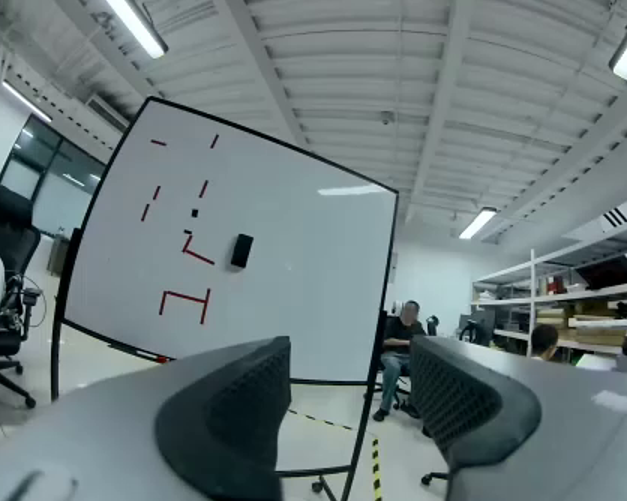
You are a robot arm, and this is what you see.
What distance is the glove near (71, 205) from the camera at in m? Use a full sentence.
I'd need a view that shows the glove, and this one doesn't.
distance camera the whiteboard near (275, 254)
In m, please. Use a full sentence.
By my estimate, the whiteboard near (275, 254) is 0.84 m from the camera.
